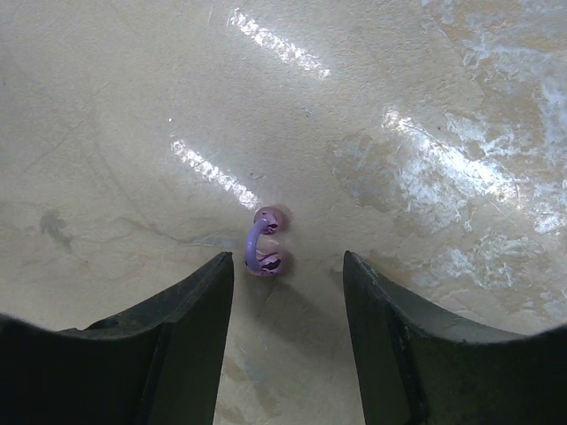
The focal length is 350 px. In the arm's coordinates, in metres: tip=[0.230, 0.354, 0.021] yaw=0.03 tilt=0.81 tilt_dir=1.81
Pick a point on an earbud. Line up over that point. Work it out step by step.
Earbud: pixel (260, 263)
Where the gripper would land: (292, 255)
Error right in the picture ≈ -0.014 m
Error up in the picture ≈ -0.004 m
Picture right, in the arm's axes = (cos(yaw), sin(yaw)) = (cos(0.03), sin(0.03)) = (1.000, 0.030)
Picture up, in the arm's axes = (-sin(yaw), cos(yaw)) = (-0.030, 1.000)
Move = error right × picture right + error up × picture up = -0.014 × (1.000, 0.030) + (-0.004) × (-0.030, 1.000) = (-0.014, -0.004) m
New position = tip + move = (0.230, 0.354) + (-0.014, -0.004) = (0.216, 0.350) m
Distance to move = √((-0.014)² + (-0.004)²) = 0.015 m
Lined up before the move (within 0.02 m)? 0.015 < 0.02, so yes
